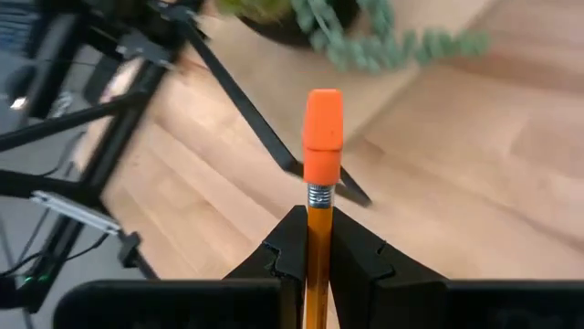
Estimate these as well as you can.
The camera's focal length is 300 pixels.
From the lens, the orange pencil at (318, 174) is about 8 centimetres away.
From the lens, the point at (436, 191) is about 30 centimetres away.
From the lens, the point at (416, 155) is about 32 centimetres away.
From the lens, the point at (567, 59) is about 28 centimetres away.
From the lens, the point at (314, 158) is about 8 centimetres away.
From the lens, the point at (81, 30) is about 81 centimetres away.
The z-distance from the camera to the point at (239, 194) is 43 centimetres.
